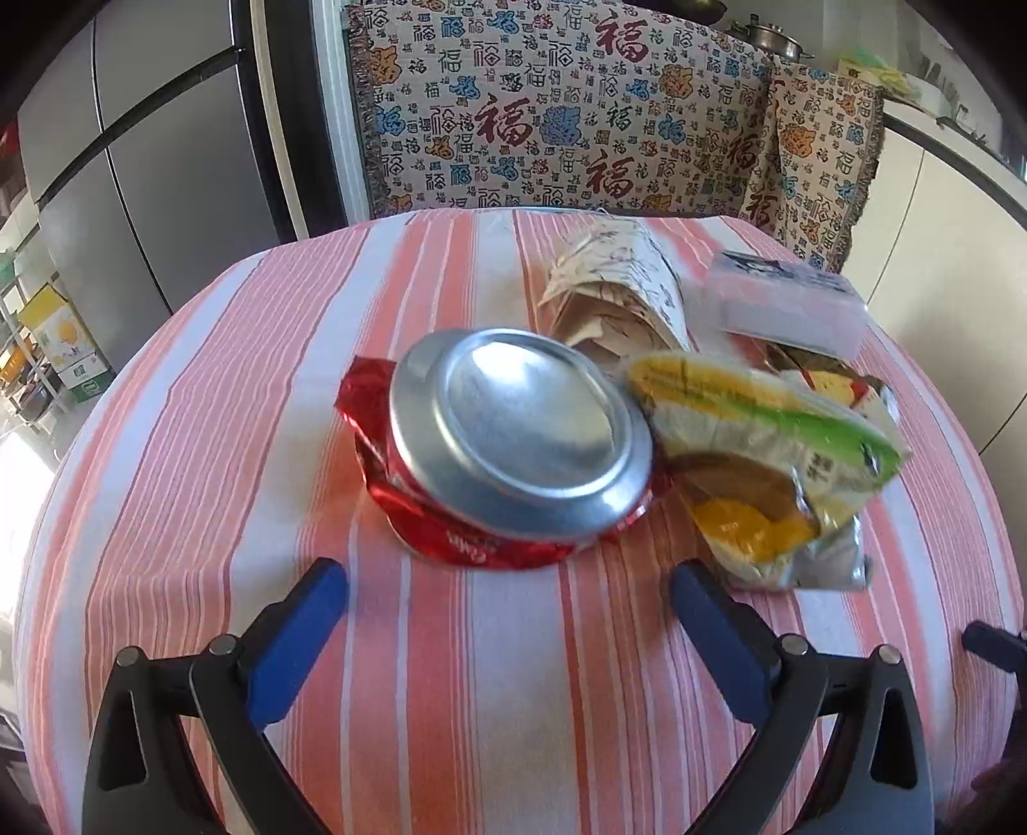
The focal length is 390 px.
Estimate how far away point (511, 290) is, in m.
0.194
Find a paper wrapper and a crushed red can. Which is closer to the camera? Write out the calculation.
Paper wrapper: pixel (615, 294), depth ~ 12.8 cm
Crushed red can: pixel (500, 450), depth ~ 7.8 cm
Comparison: 7.8 < 12.8
Closer: crushed red can
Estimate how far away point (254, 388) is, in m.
0.156
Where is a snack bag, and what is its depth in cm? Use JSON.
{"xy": [775, 467], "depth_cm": 7.6}
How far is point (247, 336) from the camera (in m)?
0.181
